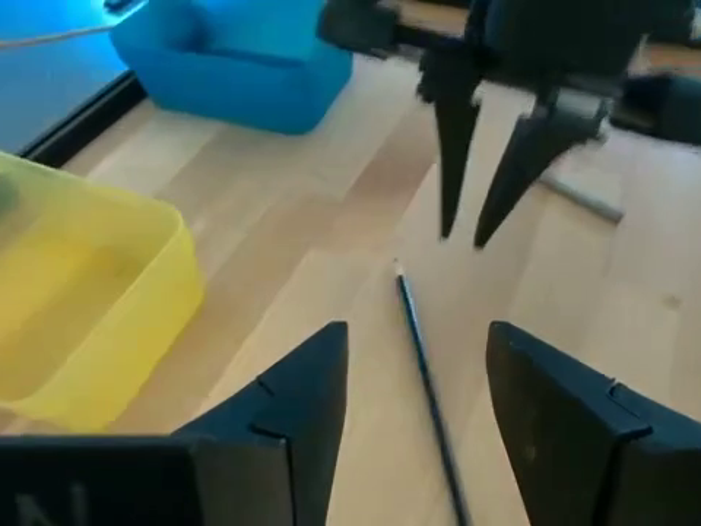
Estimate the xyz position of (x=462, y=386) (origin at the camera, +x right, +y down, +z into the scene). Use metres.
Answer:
(0.063, 0.070, 0.264)

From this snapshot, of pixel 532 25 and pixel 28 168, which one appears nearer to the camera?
pixel 532 25

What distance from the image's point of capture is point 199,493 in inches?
1.51

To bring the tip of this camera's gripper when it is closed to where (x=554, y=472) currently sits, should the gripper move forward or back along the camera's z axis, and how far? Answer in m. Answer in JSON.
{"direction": "back", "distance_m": 0.038}

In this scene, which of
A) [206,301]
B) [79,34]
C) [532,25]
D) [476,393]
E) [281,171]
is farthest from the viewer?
[79,34]

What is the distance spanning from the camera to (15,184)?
0.337 m

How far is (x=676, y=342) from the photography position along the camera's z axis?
267 mm

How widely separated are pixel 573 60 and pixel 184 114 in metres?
0.357

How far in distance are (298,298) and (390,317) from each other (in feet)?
0.201

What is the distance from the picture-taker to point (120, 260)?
0.339 m

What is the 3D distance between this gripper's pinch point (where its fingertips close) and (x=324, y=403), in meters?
0.035

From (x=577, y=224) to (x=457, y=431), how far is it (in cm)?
17.5

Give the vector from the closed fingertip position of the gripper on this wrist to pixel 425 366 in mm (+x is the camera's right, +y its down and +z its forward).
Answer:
(28, 40, 164)

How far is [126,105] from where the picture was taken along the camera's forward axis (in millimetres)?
450

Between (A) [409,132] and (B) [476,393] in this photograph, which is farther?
(A) [409,132]

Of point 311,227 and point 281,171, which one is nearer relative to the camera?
point 311,227

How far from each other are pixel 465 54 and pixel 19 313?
0.316 metres

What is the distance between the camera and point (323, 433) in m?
0.080

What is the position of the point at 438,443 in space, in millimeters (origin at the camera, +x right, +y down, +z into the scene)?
(47, 95, 246)

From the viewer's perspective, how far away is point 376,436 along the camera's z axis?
251 millimetres

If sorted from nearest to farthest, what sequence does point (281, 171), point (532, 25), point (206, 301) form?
point (532, 25) < point (206, 301) < point (281, 171)

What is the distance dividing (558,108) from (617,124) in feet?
0.119

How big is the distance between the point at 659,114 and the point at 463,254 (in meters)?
0.146

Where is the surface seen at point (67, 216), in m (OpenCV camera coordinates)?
(-0.195, -0.032, 0.336)

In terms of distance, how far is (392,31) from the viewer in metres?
0.209

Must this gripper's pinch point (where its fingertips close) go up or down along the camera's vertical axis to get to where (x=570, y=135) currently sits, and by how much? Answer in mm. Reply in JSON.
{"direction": "up", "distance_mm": 78}

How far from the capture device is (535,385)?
0.077 metres
